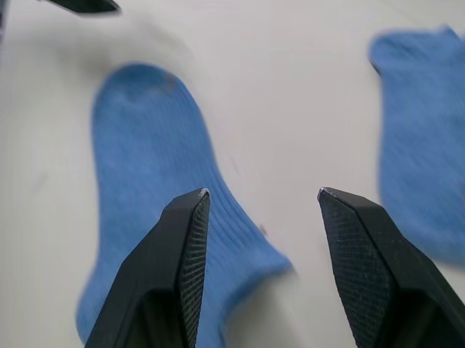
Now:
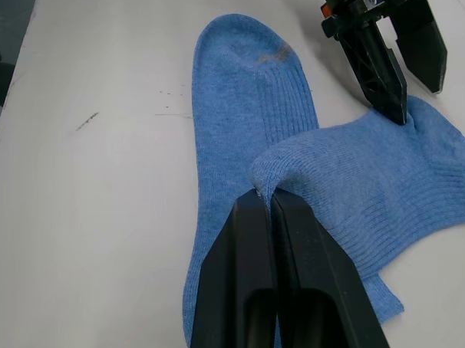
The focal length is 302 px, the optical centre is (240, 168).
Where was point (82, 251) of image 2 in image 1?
[53, 278]
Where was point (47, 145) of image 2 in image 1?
[17, 211]
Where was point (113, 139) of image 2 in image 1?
[67, 189]
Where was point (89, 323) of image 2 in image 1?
[65, 330]
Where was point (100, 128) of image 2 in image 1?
[55, 184]
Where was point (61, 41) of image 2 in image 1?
[18, 134]
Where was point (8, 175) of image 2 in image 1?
out of view
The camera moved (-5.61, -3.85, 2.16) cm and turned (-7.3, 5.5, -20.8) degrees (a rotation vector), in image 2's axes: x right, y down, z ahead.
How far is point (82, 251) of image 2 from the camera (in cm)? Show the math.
In image 1: (53, 278)
Lens distortion: small
Without the rotation = (53, 278) rotated by (7.3, -5.5, 20.8) degrees = (-6, 162)
Disparity in y = 162 - 251 = -89 px
Pixels from centre = 162 - 168 = -6 px
Depth = (focal length * move down - pixels from centre * move ahead) / disparity = (302 * (-3.85) - (-6) * 2.16) / (-89) = (-1162.7 - (-12.96)) / (-89) = -1149.74 / (-89) = 12.9 cm
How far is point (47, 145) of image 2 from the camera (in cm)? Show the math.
In image 1: (17, 211)
Lens distortion: small
Without the rotation = (17, 211) rotated by (7.3, -5.5, 20.8) degrees = (-26, 80)
Disparity in x = -26 - 47 = -73 px
Pixels from centre = -26 - 240 = -266 px
Depth = (focal length * move right - pixels from centre * move ahead) / disparity = (302 * (-5.61) - (-266) * 2.16) / (-73) = (-1694.22 - (-574.56)) / (-73) = -1119.66 / (-73) = 15.3 cm
